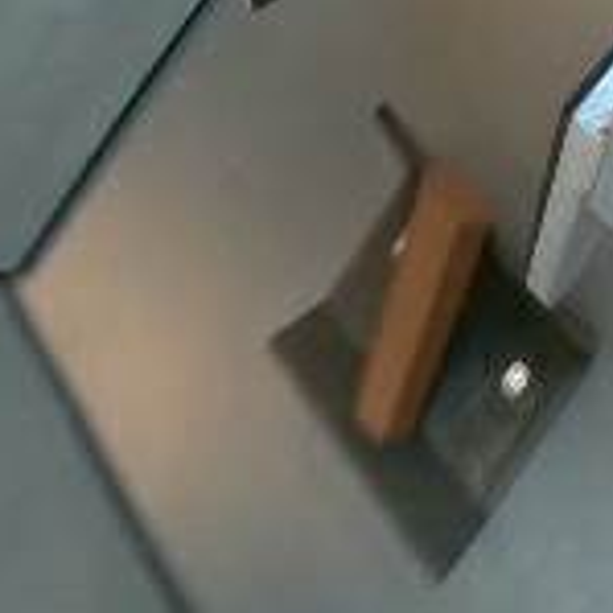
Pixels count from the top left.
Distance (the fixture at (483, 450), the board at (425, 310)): 7.6 cm
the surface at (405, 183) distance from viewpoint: 34.4 cm
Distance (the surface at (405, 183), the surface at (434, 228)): 9.3 cm
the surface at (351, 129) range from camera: 36.6 cm
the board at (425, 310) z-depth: 27.0 cm
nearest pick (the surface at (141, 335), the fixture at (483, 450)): The fixture at (483, 450)
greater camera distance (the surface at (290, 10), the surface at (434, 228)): The surface at (290, 10)
